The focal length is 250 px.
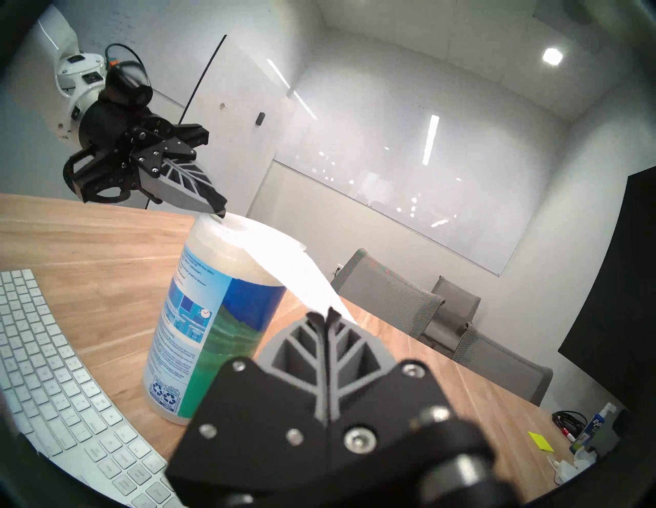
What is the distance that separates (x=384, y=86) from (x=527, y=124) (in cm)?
156.1

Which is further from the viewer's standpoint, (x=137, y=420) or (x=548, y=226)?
(x=548, y=226)

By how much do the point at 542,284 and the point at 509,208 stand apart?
984 mm

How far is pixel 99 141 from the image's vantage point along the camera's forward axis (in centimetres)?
18.4

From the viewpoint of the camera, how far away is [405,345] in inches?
30.24

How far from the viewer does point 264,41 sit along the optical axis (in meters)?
2.149

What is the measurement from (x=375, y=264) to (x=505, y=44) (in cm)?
233.8

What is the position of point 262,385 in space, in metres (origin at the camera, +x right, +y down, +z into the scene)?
(-0.017, 0.039, 0.066)

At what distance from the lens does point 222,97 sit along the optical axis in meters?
1.812

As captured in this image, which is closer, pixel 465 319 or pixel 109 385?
pixel 109 385

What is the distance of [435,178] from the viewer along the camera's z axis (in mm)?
2438

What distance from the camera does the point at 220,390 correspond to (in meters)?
0.064

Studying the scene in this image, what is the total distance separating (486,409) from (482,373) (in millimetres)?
324

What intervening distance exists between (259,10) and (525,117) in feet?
9.086

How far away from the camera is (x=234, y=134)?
83.65 inches

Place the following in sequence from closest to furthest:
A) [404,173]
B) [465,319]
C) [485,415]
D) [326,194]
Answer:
[485,415] < [465,319] < [404,173] < [326,194]

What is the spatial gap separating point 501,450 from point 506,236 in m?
2.343

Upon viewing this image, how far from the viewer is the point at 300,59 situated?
272.0 centimetres

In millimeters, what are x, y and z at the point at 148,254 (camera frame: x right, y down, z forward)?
(-390, 14, 515)

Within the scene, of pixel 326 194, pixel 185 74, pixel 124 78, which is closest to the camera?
pixel 124 78

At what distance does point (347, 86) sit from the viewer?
2714 millimetres

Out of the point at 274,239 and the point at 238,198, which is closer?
the point at 274,239

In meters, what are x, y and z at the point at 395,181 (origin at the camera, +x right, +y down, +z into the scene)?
(0.740, -0.698, 2.559)
